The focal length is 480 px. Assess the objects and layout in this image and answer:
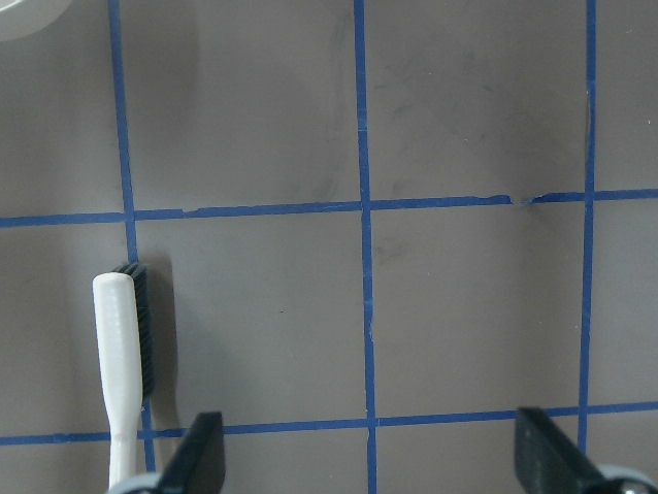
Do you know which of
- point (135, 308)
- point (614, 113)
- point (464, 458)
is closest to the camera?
point (135, 308)

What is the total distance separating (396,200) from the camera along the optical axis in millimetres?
496

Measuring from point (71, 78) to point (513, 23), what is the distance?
443 mm

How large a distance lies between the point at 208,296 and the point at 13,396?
0.240 m

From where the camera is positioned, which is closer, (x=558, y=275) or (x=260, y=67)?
(x=260, y=67)

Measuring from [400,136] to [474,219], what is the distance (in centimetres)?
11.7

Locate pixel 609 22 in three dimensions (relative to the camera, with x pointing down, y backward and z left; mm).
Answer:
(-229, -476, -285)

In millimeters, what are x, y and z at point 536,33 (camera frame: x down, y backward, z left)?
(-216, -477, -210)

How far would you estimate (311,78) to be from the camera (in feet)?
1.569

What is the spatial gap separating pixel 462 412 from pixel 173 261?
354mm

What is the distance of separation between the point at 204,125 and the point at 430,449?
0.426 meters

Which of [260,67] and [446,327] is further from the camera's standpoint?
[446,327]

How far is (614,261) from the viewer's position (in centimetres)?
50.8

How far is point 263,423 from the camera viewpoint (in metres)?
0.525

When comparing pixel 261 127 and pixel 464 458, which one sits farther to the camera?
pixel 464 458

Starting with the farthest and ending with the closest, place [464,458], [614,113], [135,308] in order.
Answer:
[464,458] → [614,113] → [135,308]

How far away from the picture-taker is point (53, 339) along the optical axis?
0.509m

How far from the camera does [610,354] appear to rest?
0.522 m

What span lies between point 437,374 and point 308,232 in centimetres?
21.0

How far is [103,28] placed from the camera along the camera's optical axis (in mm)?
466

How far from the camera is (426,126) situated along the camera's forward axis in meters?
0.487

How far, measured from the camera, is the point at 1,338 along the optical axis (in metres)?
0.507

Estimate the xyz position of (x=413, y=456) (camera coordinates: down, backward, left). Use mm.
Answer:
(234, -533, -94)
